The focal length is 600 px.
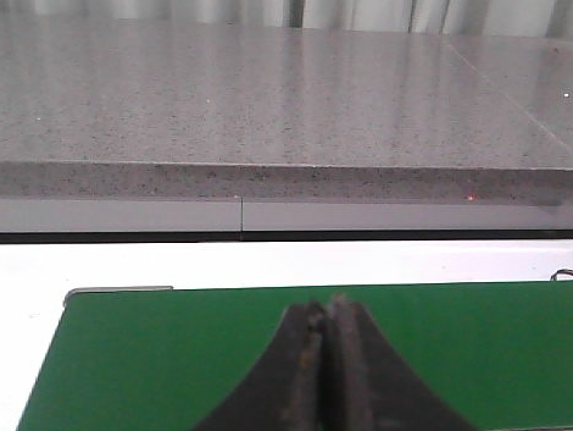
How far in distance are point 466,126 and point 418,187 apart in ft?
0.491

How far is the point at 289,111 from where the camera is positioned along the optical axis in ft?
2.475

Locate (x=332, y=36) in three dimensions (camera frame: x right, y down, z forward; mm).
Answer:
(87, -342, 1134)

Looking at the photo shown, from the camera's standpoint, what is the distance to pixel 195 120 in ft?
2.346

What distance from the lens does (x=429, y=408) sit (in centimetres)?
7.7

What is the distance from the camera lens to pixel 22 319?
54.6 centimetres

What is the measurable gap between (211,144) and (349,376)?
0.580 metres

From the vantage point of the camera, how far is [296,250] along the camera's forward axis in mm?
651

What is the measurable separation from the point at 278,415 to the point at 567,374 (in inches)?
15.29

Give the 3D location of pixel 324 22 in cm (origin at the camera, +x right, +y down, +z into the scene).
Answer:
(7.7, -38.8, 119.7)

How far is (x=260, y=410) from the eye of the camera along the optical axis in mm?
77

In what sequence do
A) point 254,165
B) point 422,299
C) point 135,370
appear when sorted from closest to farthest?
1. point 135,370
2. point 422,299
3. point 254,165

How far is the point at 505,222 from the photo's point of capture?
0.682m

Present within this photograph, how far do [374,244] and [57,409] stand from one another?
38.6 centimetres

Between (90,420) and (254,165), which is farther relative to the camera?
(254,165)

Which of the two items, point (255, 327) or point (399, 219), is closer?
point (255, 327)

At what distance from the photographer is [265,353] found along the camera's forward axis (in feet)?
0.318

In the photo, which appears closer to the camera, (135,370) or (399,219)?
(135,370)

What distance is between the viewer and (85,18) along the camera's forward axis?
1140 mm

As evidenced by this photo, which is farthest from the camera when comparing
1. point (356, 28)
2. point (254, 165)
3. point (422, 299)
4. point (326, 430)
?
point (356, 28)

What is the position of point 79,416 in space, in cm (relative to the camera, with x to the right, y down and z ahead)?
(-12.2, 11.9, 36.8)

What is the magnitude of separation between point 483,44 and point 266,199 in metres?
0.713

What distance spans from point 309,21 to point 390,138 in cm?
58.6
